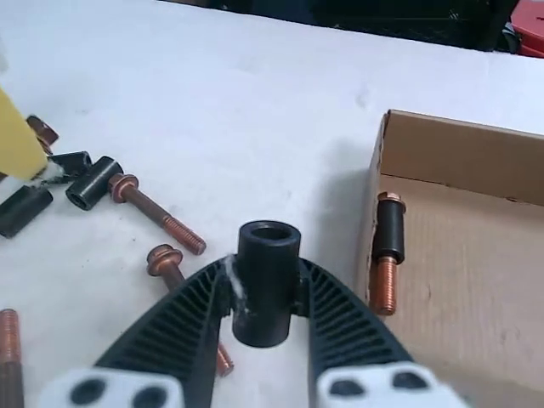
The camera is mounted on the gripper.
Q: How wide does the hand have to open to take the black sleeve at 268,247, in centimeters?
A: 2.2 cm
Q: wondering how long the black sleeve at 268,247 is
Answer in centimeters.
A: 4.2 cm
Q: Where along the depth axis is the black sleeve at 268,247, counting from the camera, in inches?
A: 4.5 in
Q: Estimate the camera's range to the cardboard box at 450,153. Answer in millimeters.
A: 263 mm
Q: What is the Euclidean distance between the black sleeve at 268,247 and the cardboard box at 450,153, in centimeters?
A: 19.6 cm
